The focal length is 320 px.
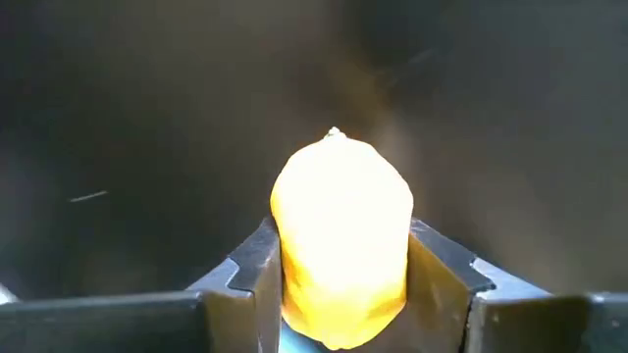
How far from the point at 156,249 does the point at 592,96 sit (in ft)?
0.961

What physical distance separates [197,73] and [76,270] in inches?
8.05

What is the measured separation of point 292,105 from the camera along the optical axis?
18.3cm

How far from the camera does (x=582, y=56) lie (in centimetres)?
15.7

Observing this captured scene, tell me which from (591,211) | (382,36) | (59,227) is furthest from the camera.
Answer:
(59,227)

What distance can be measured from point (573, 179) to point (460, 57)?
0.331 feet

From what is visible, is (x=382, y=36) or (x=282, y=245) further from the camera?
(x=382, y=36)

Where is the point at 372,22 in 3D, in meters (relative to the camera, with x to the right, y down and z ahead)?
(0.026, -0.079, 0.161)

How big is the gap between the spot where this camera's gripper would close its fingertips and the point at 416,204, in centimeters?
10.5

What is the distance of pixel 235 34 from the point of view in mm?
170

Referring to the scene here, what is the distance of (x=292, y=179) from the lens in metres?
0.095

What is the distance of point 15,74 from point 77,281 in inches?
6.65

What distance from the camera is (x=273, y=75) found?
0.177m

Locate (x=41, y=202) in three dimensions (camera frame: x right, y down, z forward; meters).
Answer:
(-0.206, 0.018, 0.233)

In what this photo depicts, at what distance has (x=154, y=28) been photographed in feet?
0.567

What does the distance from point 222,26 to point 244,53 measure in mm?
17

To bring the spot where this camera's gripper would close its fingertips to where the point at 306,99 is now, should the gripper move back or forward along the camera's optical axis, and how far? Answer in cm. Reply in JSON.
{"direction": "forward", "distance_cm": 7.2}

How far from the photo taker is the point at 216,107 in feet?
0.617

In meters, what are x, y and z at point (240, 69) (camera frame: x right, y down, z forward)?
(-0.044, -0.061, 0.177)

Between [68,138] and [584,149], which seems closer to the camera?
[584,149]

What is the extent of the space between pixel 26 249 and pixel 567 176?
0.394 m

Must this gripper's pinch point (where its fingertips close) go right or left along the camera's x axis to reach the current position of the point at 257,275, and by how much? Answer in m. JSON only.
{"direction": "left", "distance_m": 0.024}

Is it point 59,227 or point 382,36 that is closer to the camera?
point 382,36

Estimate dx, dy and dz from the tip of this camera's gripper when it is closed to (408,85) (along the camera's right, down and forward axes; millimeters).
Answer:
(37, -69, 63)

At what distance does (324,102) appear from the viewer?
0.180 m

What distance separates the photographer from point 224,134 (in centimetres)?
19.5

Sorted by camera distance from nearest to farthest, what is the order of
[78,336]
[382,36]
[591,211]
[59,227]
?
1. [78,336]
2. [382,36]
3. [591,211]
4. [59,227]
